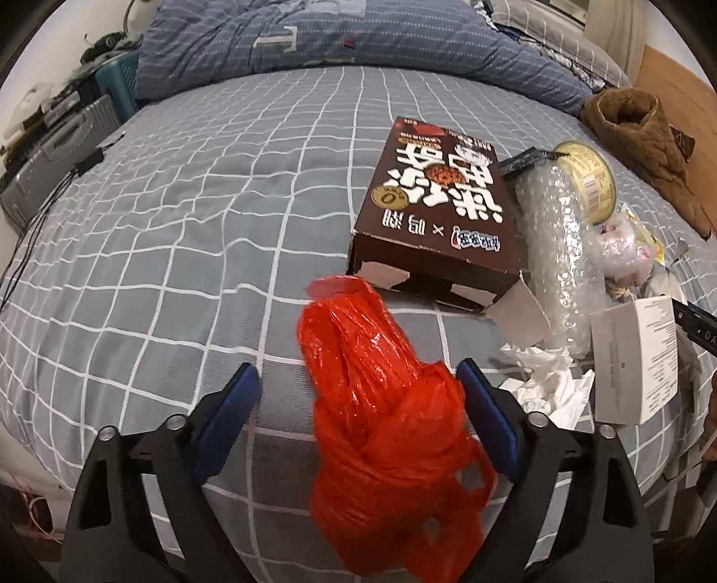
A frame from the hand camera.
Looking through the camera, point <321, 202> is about 20.6 centimetres away.
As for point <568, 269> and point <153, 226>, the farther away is point <153, 226>.
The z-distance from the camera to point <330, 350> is 10.3 centimetres.
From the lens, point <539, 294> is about 14.0 centimetres away.
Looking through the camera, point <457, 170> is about 16.5 centimetres away.
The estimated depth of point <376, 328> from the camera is 10.4 centimetres.
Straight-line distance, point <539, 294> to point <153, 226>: 30.7 centimetres.
